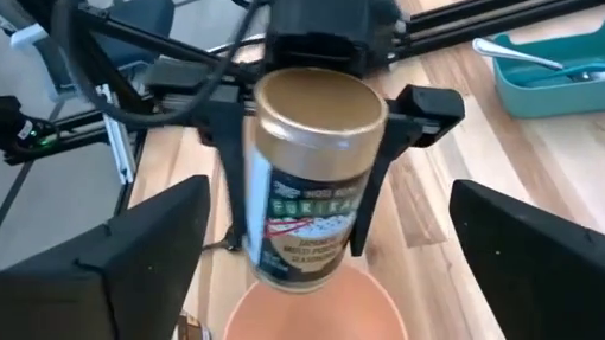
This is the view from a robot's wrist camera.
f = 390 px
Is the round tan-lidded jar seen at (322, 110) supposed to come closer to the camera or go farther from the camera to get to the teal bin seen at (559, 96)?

Farther.

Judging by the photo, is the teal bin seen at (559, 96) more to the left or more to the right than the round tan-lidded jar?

Right.

